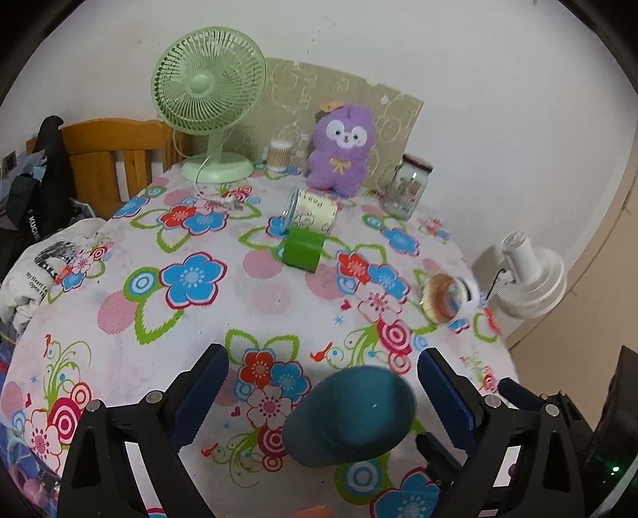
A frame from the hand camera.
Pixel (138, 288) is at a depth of 23.5 centimeters.
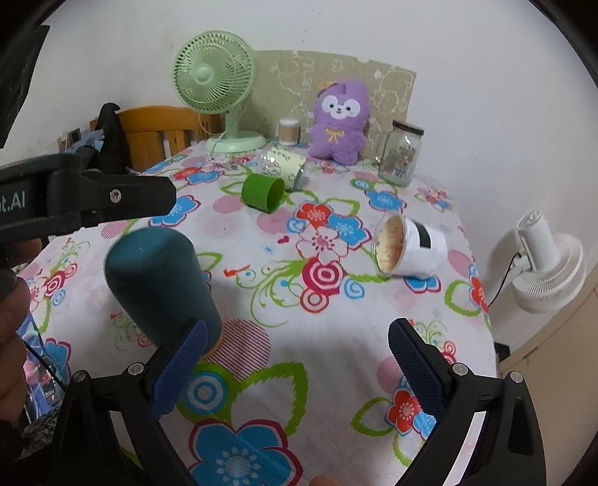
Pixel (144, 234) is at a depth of 11.8 centimeters.
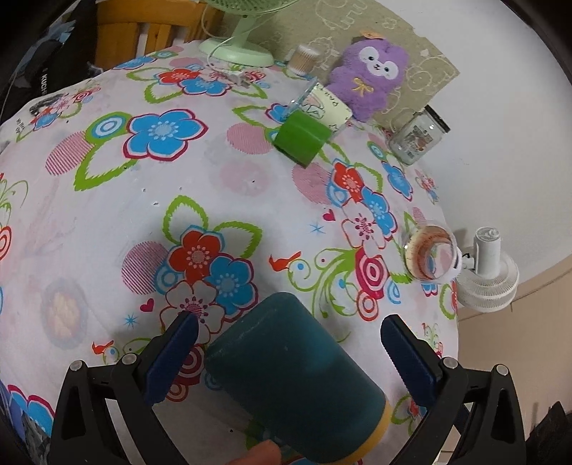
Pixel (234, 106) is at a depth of 23.2 centimeters.
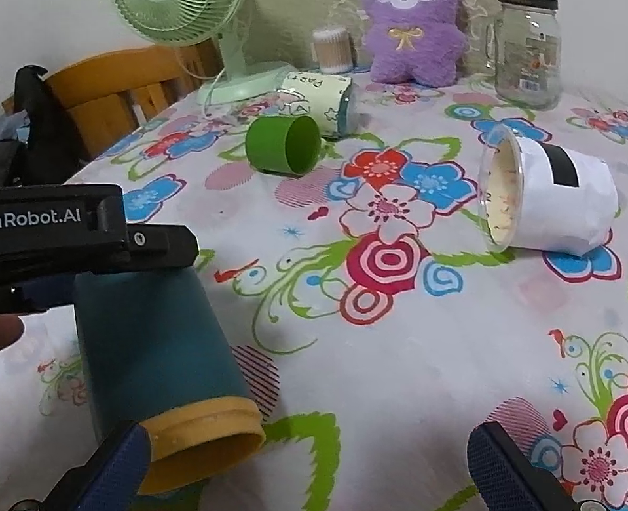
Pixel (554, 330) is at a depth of 18.2 centimeters.
